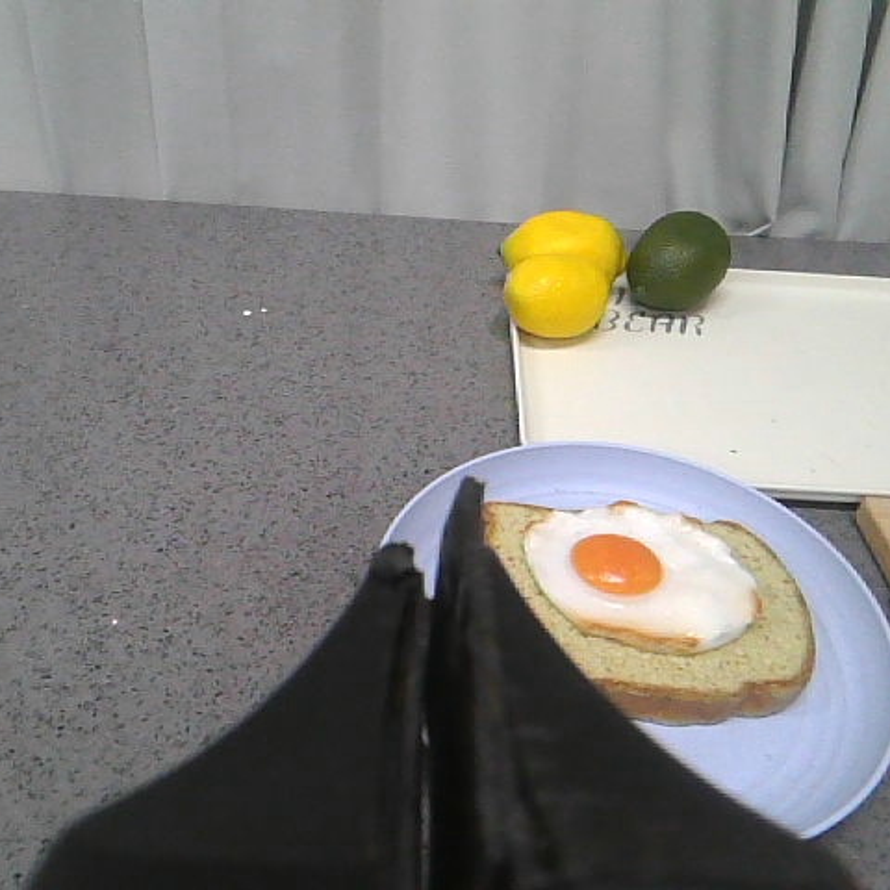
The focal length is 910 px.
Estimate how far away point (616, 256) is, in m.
0.638
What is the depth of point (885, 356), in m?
0.634
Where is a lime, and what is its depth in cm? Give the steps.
Pixel: (681, 254)
Edge pixels: (649, 306), (707, 218)
Apparent size = √((707 − 649)² + (306 − 218)²) = 105 px
Physical size ≈ 7.3 cm
Depth = focal length × physical size ÷ apparent size = 910 × 7.3 ÷ 105 = 63.3 cm
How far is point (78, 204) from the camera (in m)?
0.763
